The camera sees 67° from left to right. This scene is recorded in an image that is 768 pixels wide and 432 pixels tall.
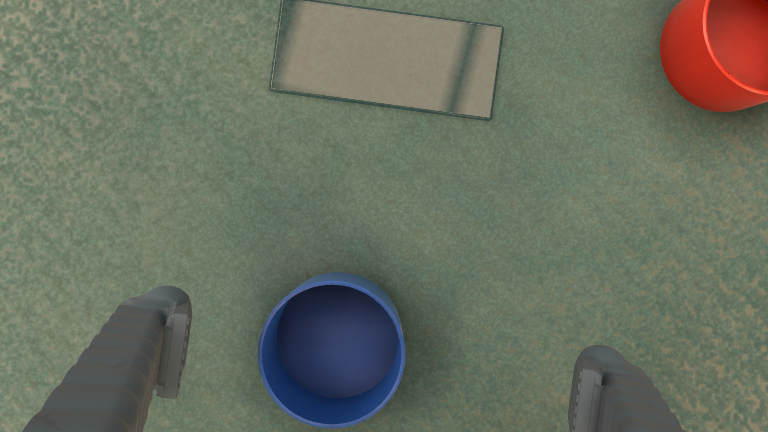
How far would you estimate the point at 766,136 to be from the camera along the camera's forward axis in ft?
1.185

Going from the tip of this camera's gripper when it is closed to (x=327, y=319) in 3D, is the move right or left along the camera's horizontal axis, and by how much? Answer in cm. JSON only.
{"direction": "left", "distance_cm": 3.3}

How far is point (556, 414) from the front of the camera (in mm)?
360

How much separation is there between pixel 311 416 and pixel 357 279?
0.080m

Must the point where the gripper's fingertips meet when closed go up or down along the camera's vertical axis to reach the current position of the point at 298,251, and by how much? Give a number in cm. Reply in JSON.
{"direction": "up", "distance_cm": 5.2}

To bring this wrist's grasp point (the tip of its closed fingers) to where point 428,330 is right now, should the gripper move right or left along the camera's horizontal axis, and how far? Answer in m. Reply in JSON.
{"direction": "right", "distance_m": 0.030}

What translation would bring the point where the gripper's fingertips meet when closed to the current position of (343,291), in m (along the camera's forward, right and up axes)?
(0.063, -0.023, 0.027)

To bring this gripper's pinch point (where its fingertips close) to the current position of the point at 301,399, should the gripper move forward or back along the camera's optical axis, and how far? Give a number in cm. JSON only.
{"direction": "forward", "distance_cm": 4.3}

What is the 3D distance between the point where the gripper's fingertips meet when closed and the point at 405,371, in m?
0.072

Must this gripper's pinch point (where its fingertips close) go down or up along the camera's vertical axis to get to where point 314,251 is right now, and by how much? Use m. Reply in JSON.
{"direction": "up", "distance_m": 0.052}

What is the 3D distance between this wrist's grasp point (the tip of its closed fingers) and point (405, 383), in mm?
75

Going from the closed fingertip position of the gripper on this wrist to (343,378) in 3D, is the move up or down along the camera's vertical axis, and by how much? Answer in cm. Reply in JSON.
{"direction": "down", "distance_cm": 2.7}

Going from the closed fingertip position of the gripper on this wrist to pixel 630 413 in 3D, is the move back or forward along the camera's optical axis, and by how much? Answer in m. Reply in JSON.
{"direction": "back", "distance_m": 0.093}

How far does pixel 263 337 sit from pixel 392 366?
3.35 inches

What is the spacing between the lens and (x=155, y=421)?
359 mm

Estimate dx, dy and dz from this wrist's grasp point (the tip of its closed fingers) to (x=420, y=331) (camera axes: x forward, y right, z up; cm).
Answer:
(6.6, 2.5, 0.2)

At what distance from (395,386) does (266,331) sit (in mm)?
76

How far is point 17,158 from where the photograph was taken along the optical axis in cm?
35.9

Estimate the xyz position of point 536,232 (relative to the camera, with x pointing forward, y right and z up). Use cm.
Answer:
(36.1, 9.5, -1.0)

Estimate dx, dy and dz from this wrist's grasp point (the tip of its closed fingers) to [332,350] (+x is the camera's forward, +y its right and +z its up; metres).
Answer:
(0.063, -0.030, -0.009)
